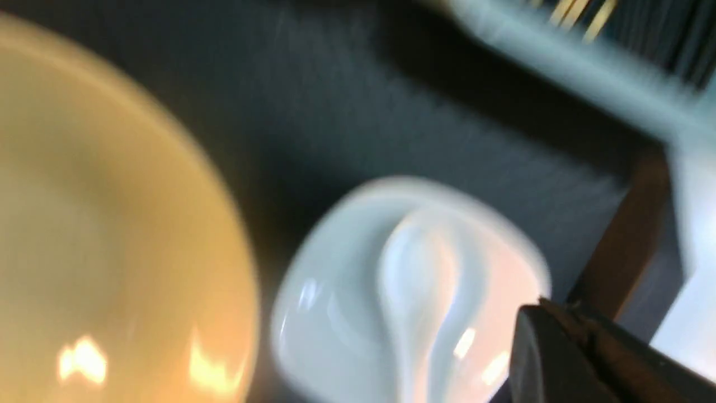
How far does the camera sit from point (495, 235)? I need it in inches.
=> About 10.6 inches.
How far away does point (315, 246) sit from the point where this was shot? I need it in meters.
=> About 0.256 meters.
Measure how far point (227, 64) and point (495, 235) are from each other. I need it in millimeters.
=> About 162 millimeters.
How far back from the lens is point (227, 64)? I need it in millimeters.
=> About 248 millimeters.
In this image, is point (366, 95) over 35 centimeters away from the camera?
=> No.
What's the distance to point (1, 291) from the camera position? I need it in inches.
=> About 9.9 inches.
